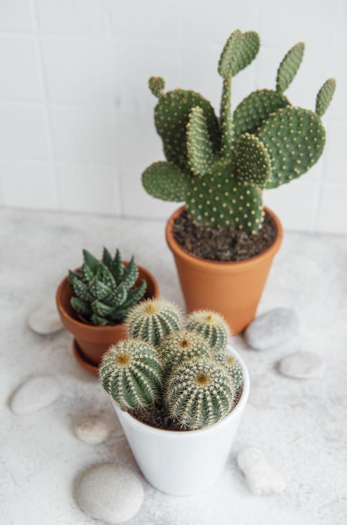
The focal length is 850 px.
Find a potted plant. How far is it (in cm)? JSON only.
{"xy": [230, 177], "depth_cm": 78.6}
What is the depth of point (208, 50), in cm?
86.8
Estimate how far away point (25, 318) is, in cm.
88.3
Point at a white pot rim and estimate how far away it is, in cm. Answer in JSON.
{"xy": [199, 431], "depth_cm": 66.8}
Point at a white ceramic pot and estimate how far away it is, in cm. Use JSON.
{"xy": [184, 448], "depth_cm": 67.9}
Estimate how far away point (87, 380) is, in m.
0.82
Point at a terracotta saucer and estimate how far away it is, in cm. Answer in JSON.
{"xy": [83, 359], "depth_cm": 83.4}
